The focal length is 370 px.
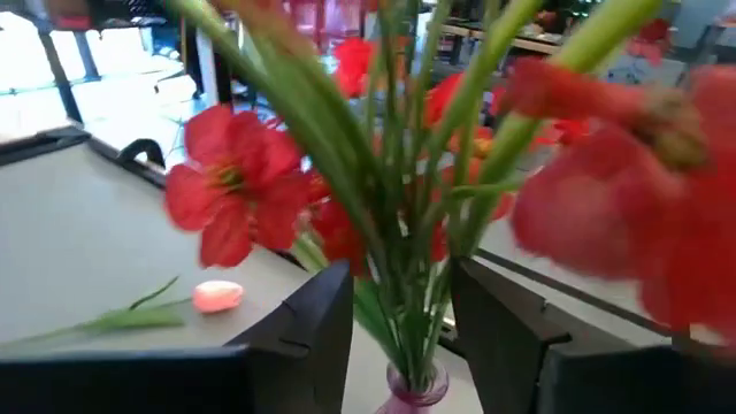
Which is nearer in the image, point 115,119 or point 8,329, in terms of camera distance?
point 8,329

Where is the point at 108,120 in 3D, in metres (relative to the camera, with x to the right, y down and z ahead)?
(-2.017, -0.658, 2.794)

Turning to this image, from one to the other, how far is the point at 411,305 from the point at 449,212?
0.04 meters

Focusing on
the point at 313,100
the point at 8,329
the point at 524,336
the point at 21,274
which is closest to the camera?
the point at 524,336

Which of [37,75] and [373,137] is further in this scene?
[37,75]

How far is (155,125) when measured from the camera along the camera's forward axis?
2801mm

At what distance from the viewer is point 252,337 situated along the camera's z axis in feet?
0.20

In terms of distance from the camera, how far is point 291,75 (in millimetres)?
96

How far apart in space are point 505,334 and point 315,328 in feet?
0.12

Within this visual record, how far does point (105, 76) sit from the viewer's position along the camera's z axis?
3347mm

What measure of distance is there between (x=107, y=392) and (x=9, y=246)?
1.910 feet

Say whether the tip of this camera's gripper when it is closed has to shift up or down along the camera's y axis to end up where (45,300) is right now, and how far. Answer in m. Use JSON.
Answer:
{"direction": "down", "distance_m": 0.080}

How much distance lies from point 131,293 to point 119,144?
375 millimetres

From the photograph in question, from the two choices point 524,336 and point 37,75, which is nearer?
point 524,336

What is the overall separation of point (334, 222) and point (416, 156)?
3.3 centimetres

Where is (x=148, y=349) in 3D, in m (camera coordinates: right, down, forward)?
(-0.217, 0.136, 0.354)

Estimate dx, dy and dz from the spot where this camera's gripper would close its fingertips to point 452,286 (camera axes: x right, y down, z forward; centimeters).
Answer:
(1.1, 0.3, -0.7)

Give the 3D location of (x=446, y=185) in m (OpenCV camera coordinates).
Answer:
(0.021, -0.006, 0.109)

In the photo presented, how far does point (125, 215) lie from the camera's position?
1.706 feet

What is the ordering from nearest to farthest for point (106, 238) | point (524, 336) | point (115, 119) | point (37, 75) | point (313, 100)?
point (524, 336), point (313, 100), point (106, 238), point (37, 75), point (115, 119)

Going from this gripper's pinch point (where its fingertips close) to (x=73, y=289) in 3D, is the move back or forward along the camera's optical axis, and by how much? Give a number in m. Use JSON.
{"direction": "forward", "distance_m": 0.295}

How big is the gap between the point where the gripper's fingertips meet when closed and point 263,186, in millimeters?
54

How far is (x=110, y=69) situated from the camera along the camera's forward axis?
3.31m

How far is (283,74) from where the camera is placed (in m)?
0.10

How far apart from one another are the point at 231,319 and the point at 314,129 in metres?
0.35

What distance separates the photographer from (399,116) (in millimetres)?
106

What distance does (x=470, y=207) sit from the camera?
11.1 centimetres
